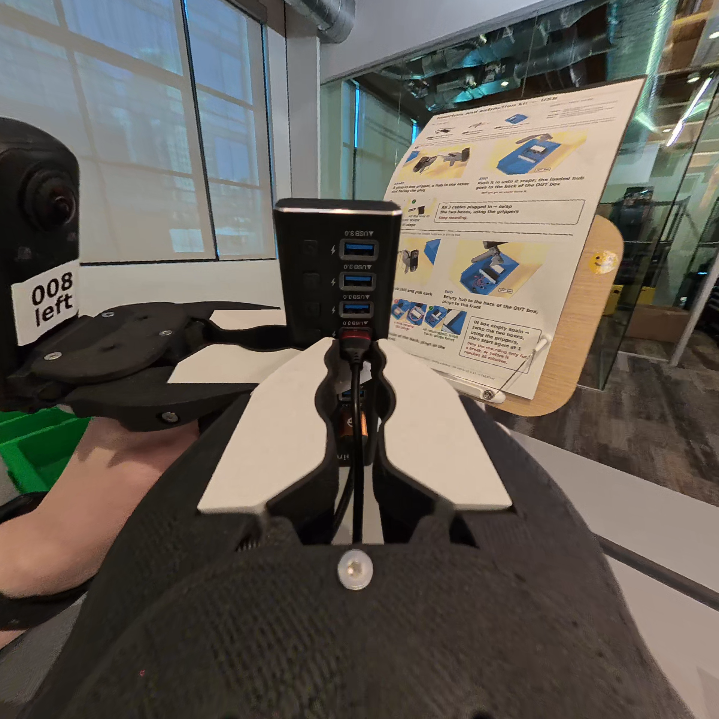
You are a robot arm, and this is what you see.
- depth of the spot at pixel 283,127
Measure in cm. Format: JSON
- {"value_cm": 305.6}
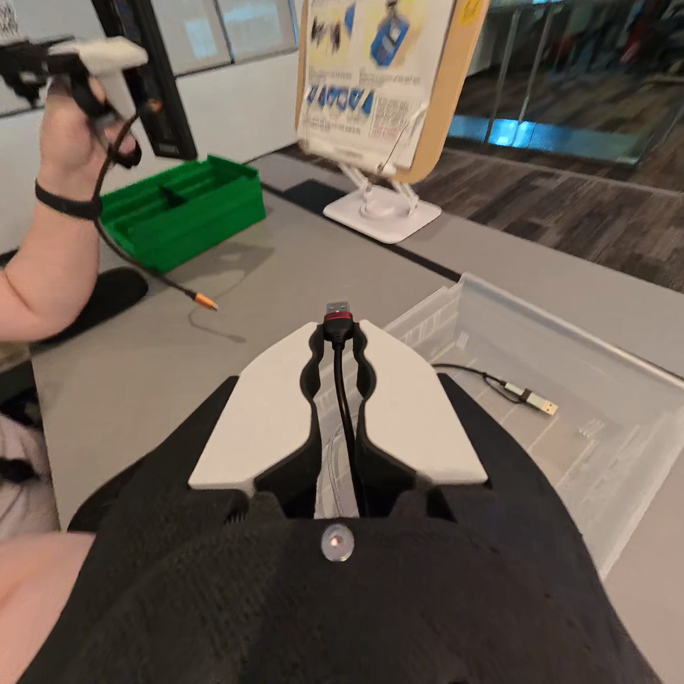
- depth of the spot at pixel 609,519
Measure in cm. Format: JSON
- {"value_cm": 18.4}
